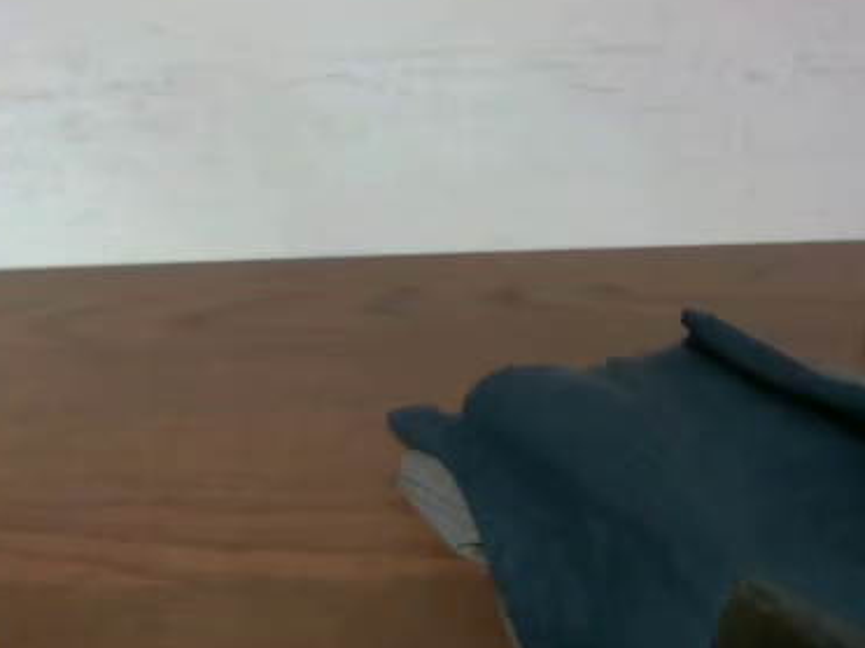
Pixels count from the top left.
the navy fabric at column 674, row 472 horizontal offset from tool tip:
Right: 0.144 meters.
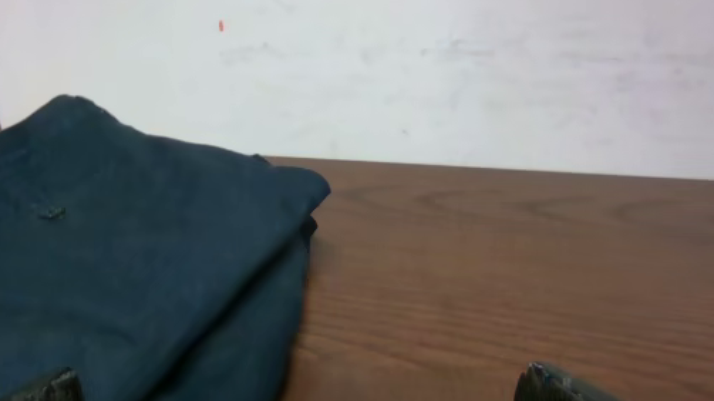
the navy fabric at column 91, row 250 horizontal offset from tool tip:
Left: 0.119 meters.
